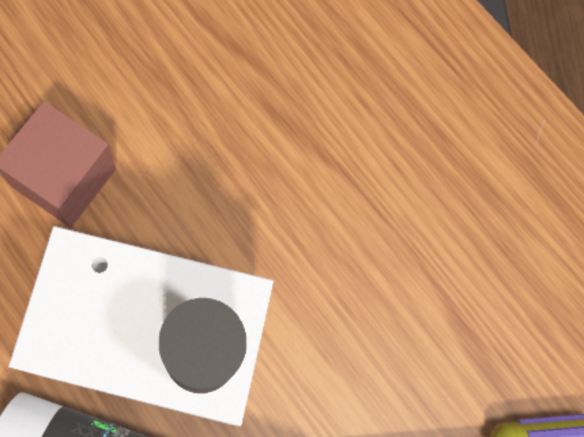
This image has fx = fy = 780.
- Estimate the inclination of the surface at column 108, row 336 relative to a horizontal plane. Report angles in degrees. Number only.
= 0
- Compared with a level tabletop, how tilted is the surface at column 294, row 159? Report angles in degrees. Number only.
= 0
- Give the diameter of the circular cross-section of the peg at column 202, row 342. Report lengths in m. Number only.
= 0.022
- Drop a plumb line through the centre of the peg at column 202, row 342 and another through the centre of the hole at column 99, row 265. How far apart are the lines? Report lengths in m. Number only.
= 0.042
